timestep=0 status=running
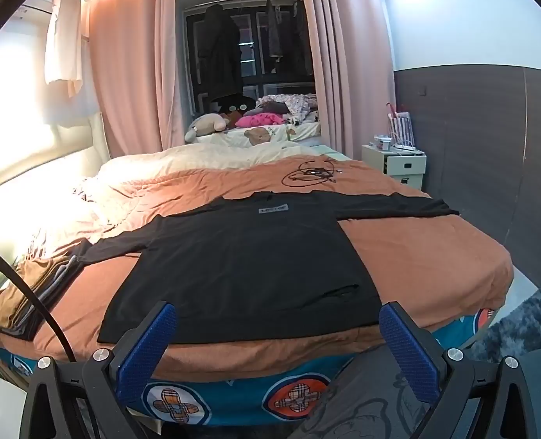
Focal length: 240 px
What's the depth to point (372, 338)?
From the viewpoint of this photo, point (372, 338) is 19.6 centimetres away.
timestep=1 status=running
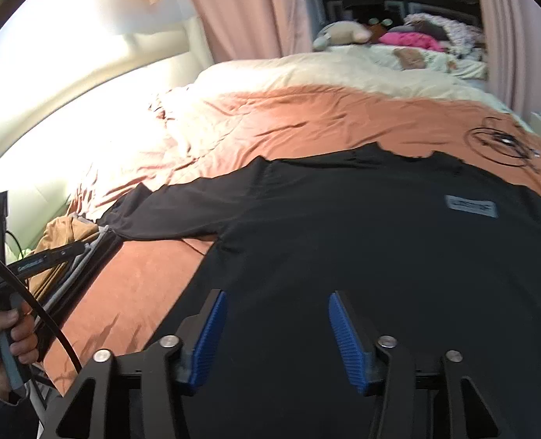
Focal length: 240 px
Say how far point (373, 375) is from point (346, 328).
The distance separating point (373, 375) and point (346, 328) is roughly 2.5 centimetres.
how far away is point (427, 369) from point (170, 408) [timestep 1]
A string stretched from point (170, 408) to point (427, 369) would measure 8.1 centimetres.
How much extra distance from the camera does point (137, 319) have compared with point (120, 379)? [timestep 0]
Relative to the camera, point (137, 319) is deeper than point (120, 379) by 13.1 centimetres.
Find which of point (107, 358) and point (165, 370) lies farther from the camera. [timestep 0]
Between point (107, 358) and point (165, 370), the one lying at greater depth is point (165, 370).
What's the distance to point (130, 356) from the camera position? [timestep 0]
Point (130, 356) has a depth from the camera of 6.6 centimetres.
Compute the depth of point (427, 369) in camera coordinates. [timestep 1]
From where the picture was taken, point (427, 369) is about 5.8 centimetres away.
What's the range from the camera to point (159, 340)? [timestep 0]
Point (159, 340) is at a depth of 8.8 centimetres.
